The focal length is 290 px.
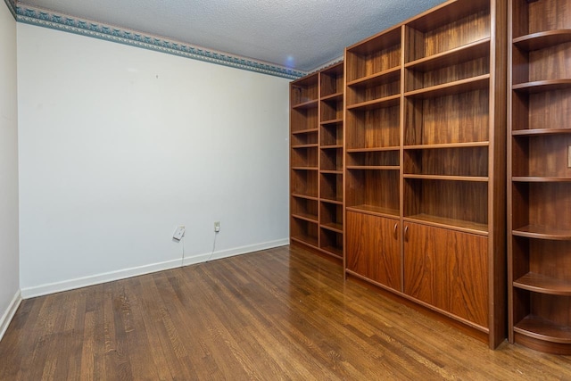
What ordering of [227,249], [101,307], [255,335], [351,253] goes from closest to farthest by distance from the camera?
[255,335], [101,307], [351,253], [227,249]

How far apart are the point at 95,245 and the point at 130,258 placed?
36 centimetres

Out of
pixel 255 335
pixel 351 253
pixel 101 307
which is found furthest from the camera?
pixel 351 253

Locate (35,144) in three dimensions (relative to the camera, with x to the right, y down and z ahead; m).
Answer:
(-2.25, -0.41, 2.65)

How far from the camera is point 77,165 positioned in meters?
2.84

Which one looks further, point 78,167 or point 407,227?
point 78,167

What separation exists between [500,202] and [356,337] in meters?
1.30

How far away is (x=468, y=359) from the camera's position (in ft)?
5.87

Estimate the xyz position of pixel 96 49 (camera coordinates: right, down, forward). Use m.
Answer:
(-1.84, -1.38, 2.88)

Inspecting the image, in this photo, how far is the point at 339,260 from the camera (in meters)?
3.44

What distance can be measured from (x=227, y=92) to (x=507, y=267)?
3.30m

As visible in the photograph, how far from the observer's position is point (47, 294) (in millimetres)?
2727

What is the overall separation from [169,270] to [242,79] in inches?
98.4

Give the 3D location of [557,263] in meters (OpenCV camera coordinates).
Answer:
(1.78, 0.48, 1.93)

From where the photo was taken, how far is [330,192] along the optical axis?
3.79 metres

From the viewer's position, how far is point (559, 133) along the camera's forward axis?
176 centimetres

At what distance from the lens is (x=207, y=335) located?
6.81ft

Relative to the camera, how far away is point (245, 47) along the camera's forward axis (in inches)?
138

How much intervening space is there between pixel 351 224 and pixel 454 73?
1569 mm

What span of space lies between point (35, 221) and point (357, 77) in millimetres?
3354

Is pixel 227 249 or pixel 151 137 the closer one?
pixel 151 137

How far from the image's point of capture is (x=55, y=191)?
275 centimetres
